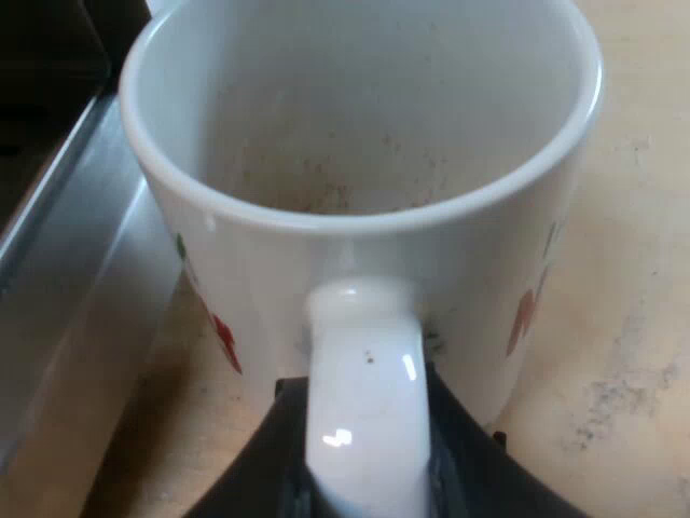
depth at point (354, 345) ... 0.09 m
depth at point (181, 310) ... 0.21 m
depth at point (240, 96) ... 0.15 m
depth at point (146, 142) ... 0.11 m
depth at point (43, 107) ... 0.19 m
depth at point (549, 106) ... 0.13 m
